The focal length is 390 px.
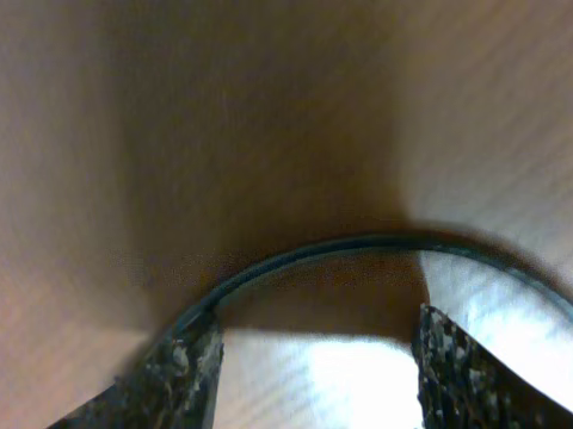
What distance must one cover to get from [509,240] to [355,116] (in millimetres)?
46

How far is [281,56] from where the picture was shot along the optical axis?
8.4cm

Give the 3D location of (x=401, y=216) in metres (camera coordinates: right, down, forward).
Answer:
(0.027, 0.000, 0.089)

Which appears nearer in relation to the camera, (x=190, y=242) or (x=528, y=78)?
(x=528, y=78)

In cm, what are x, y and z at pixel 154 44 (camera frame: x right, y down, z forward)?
(-2.9, -3.7, 8.7)

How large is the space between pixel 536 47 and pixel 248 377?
0.343ft

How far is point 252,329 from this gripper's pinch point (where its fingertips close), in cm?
1.7

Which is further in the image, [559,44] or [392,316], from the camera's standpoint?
[392,316]

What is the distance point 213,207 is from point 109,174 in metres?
0.03

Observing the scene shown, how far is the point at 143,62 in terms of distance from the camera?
0.289ft

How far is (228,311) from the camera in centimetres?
10.1

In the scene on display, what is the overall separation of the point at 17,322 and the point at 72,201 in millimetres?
41

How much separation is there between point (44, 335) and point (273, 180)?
79mm

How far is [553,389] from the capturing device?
0.311 feet

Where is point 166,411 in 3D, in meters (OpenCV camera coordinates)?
(-0.021, 0.034, 0.069)

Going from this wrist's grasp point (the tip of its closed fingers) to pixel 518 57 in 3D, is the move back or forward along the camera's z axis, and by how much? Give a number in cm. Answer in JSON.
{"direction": "back", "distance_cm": 1.8}

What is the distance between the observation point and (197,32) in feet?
0.28

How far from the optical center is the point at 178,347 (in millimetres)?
78

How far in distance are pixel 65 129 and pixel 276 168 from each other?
0.168 ft

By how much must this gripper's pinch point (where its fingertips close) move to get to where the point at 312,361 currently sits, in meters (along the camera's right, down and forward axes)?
(0.001, 0.004, 0.007)

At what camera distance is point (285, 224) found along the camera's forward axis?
9.3 cm

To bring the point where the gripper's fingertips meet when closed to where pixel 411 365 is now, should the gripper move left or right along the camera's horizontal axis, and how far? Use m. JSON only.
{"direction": "right", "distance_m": 0.026}

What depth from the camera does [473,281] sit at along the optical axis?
0.09 metres

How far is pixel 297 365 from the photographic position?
103 millimetres
